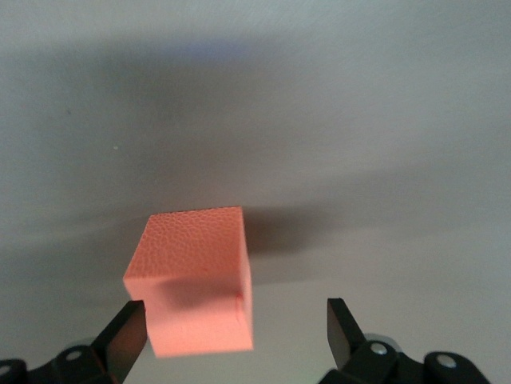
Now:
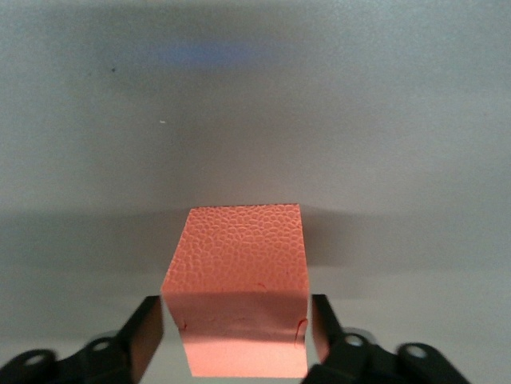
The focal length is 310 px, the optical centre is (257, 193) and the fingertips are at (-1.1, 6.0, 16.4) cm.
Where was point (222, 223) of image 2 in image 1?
[176, 225]
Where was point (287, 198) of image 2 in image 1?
[233, 202]
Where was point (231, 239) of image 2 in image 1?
[182, 237]
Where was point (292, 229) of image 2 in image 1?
[233, 225]
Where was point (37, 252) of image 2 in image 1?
[26, 272]
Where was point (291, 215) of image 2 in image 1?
[234, 215]
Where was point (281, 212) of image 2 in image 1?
[225, 213]
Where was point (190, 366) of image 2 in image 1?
[153, 346]
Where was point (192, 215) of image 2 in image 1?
[151, 220]
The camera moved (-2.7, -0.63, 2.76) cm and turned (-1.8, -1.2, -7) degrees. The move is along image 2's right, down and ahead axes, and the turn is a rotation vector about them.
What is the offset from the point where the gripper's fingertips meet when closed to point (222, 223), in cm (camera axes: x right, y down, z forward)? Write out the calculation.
Same point in image 1: (176, 225)
Lens distortion: small
Without the rotation = (176, 225) rotated by (1.8, 1.2, 7) degrees = (180, 205)
Shift in x = 180 - 222 = -42 px
Pixels from centre = 180 - 257 = -77 px
Depth = (focal length * move right - pixels from centre * move ahead) / shift = (310 * (-2.7) - (-77) * 2.76) / (-42) = (-837 - (-212.52)) / (-42) = -624.48 / (-42) = 14.9 cm
Right of the camera = (x - centre x) * depth / focal length = (222 - 257) * 14.9 / 310 = -1.7 cm
Down from the camera = (y - centre y) * depth / focal length = (223 - 193) * 14.9 / 310 = 1.4 cm
Offset = (right, down, depth) - fingertips = (-1.7, 1.4, 14.9) - (-1.1, 6.0, 16.4) = (-0.6, -4.6, -1.5) cm
Between the fingers? no
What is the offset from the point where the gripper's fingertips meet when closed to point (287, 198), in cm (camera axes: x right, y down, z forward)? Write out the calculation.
Same point in image 1: (233, 202)
Lens distortion: small
Without the rotation = (233, 202) rotated by (1.8, 1.2, 7) degrees = (239, 190)
Shift in x = 239 - 287 = -48 px
Pixels from centre = 239 - 257 = -18 px
Depth = (focal length * move right - pixels from centre * move ahead) / shift = (310 * (-2.7) - (-18) * 2.76) / (-48) = (-837 - (-49.68)) / (-48) = -787.32 / (-48) = 16.4 cm
Right of the camera = (x - centre x) * depth / focal length = (287 - 257) * 16.4 / 310 = 1.6 cm
Down from the camera = (y - centre y) * depth / focal length = (198 - 193) * 16.4 / 310 = 0.3 cm
Offset = (right, down, depth) - fingertips = (1.6, 0.3, 16.4) - (-1.1, 6.0, 16.4) = (2.7, -5.7, 0.0) cm
Between the fingers? no
